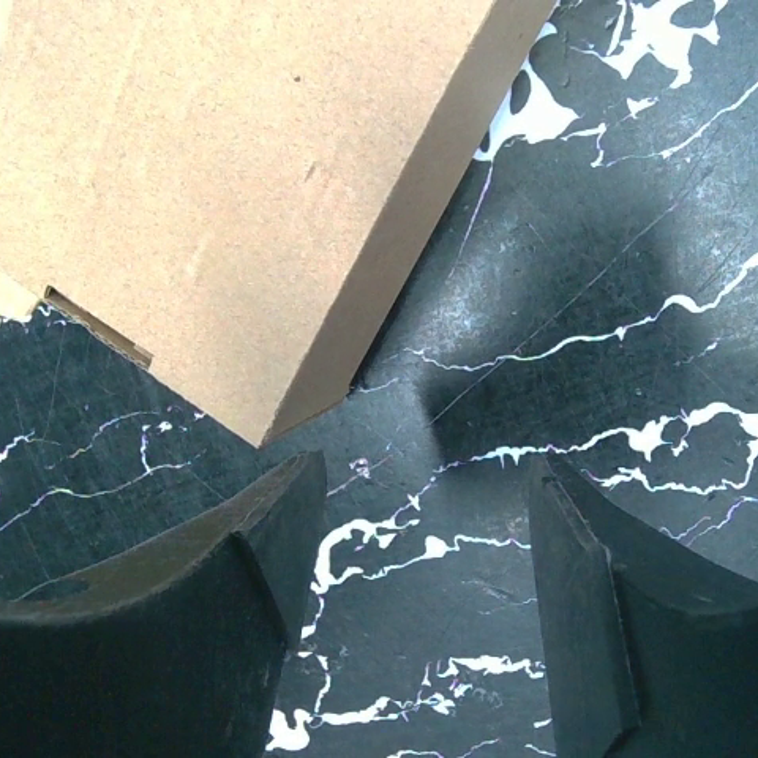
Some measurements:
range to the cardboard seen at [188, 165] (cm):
13.8
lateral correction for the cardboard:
left
